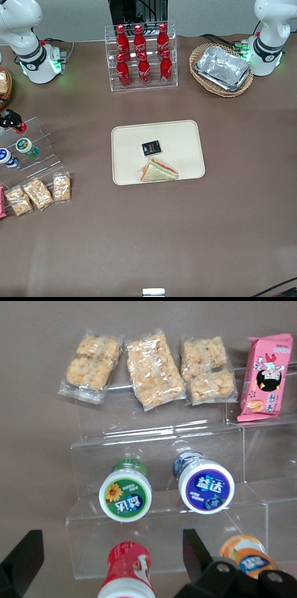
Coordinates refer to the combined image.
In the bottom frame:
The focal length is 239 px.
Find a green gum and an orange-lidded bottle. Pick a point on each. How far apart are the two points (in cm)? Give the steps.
Green gum: pixel (125, 493), depth ≈ 24.9 cm
Orange-lidded bottle: pixel (247, 557), depth ≈ 23.6 cm
Gap across the image ≈ 13.6 cm
Depth gap = 24.9 - 23.6 = 1.3 cm
Total distance = √(gap across the image² + depth gap²) = √(13.6² + 1.3²) = 13.7 cm
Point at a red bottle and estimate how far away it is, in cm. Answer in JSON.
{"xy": [126, 570], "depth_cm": 23.1}
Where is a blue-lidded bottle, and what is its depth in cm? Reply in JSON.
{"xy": [205, 485], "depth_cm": 24.3}
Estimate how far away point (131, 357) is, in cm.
36.7
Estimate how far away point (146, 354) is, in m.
0.361
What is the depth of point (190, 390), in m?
0.348
